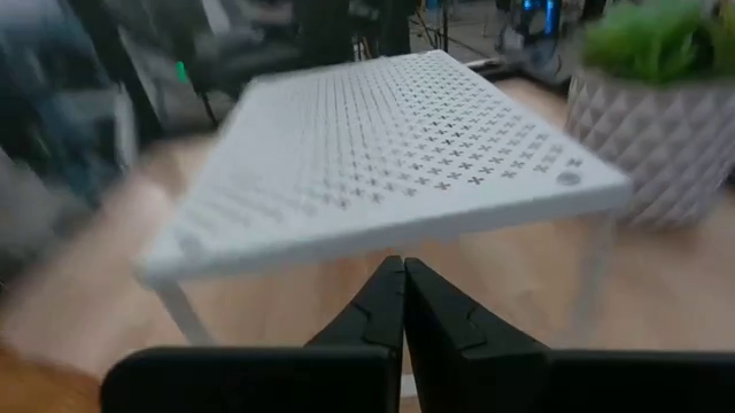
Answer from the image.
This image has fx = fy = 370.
I'm trying to figure out if the spot at pixel [446, 386] or the stand at [391, 149] is closer to the camera. Which?
Answer: spot at pixel [446, 386]
Along the viewing direction, how far away is the spot at pixel [539, 297] in centimeters? Leave out the unit.
Answer: 28.8
i need the depth for the spot at pixel [92, 282]
Measure in centimeters. Leave out the unit.
Answer: 38.2
The spot at pixel [412, 56] or the spot at pixel [233, 213]: which one is farther away from the camera?
Answer: spot at pixel [412, 56]
